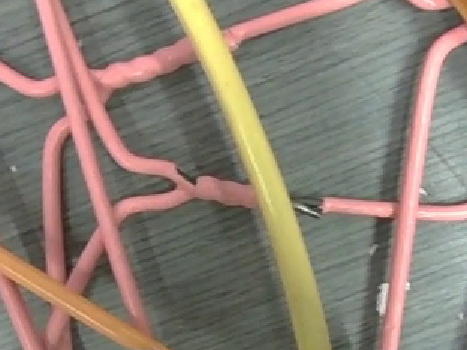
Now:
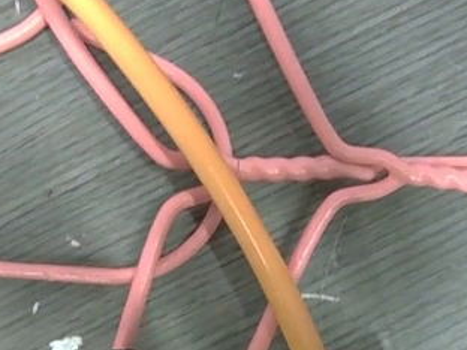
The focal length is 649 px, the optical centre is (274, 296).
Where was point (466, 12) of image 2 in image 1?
out of view
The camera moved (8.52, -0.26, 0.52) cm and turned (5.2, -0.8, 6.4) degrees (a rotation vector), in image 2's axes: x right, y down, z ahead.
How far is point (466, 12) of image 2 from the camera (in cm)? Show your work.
Match in image 1: out of view, so can't triangulate
Estimated depth ≈ 15.5 cm
